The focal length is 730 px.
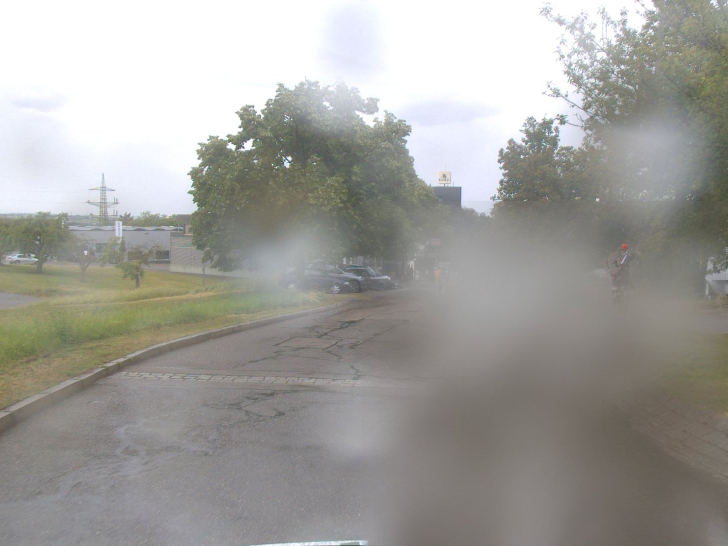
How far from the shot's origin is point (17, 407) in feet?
23.4

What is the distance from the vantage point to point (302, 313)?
20.8 metres

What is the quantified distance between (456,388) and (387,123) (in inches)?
875

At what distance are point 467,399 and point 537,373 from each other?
2.77 metres

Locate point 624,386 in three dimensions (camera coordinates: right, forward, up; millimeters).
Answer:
(3389, 9582, -1410)

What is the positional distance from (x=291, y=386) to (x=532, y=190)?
22953mm

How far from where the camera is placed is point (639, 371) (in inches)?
413

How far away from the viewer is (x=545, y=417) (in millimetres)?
8045

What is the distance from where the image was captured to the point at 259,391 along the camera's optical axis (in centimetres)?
898

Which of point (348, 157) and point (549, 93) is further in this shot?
point (348, 157)

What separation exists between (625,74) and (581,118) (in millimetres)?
893

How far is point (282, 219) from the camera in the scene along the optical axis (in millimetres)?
28958

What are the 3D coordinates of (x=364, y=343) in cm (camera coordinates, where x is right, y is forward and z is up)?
(1, 1480, -135)

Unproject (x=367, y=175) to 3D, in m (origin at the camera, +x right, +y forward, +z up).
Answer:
(0.16, 32.86, 4.16)

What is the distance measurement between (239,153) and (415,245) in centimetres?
3925

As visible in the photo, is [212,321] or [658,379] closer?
[658,379]

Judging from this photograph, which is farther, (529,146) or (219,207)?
(529,146)

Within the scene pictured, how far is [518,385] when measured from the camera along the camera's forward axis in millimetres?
10334

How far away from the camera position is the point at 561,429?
755cm

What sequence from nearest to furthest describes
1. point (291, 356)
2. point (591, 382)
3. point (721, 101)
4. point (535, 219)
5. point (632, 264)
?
point (721, 101), point (591, 382), point (291, 356), point (535, 219), point (632, 264)

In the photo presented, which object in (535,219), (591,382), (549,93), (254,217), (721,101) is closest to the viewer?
(721,101)

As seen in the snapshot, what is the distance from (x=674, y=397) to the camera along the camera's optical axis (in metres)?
8.41

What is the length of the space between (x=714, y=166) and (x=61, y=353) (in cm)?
880
